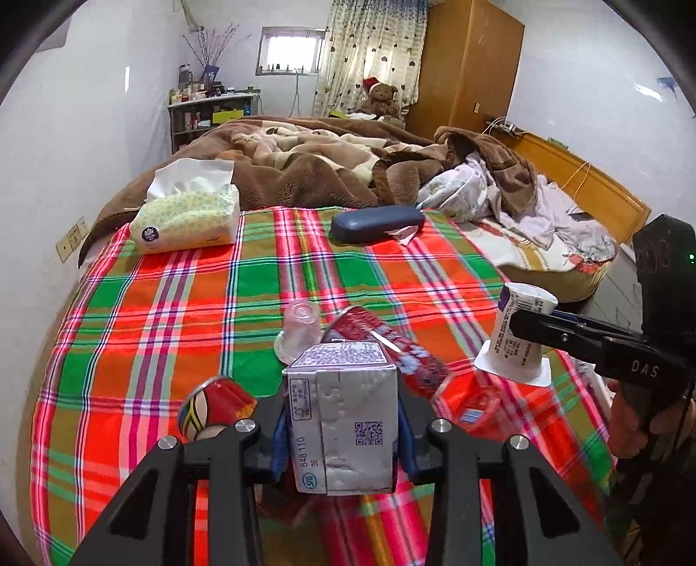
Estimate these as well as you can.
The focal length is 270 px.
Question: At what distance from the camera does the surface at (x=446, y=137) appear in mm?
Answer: 831

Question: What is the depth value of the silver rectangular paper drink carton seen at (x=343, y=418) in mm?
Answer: 84

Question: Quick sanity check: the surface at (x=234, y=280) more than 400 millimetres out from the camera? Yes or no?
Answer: No

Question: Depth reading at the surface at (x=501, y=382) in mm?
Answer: 209

